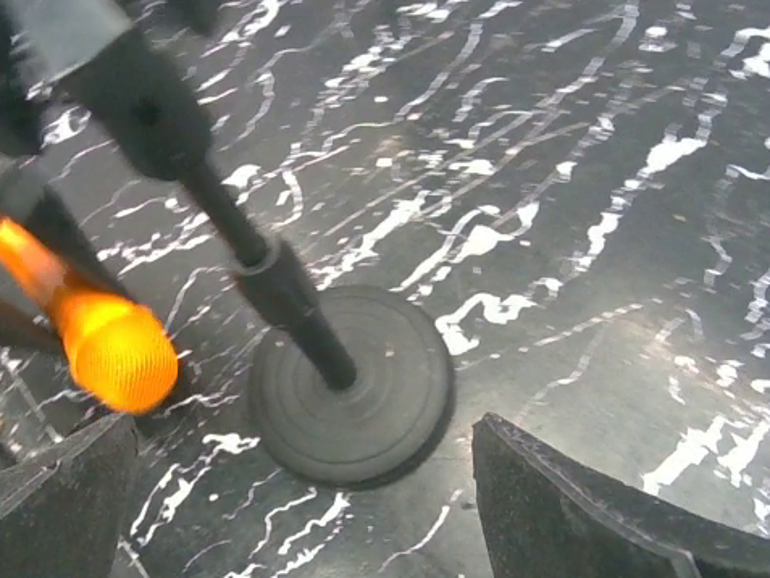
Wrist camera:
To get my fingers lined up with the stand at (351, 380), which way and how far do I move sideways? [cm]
Right: 2.3 centimeters
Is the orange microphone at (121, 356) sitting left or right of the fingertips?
Left
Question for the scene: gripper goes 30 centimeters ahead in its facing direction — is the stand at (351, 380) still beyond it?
Nope
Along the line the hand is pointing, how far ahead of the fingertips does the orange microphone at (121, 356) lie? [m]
0.113 meters
